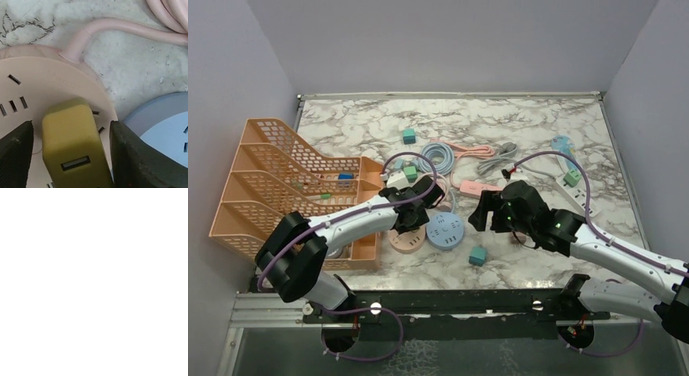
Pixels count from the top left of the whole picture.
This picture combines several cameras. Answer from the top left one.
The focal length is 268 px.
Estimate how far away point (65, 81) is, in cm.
14.7
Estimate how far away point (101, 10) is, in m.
0.165
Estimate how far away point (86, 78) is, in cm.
14.8
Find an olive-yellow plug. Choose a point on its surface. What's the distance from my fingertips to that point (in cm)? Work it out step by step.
Where the fingertips would meet: pixel (71, 126), depth ≈ 14.9 cm
Olive-yellow plug: pixel (76, 154), depth ≈ 11.9 cm
Ahead = object depth − fingertip depth = 11.9 − 14.9 = -3.0 cm
Right of the fingertips ≈ 0.4 cm
Down from the fingertips ≈ 0.9 cm
Straight-line distance = √(ahead² + right² + down²) = √((-3.0)² + 0.4² + 0.9²) = 3.2 cm
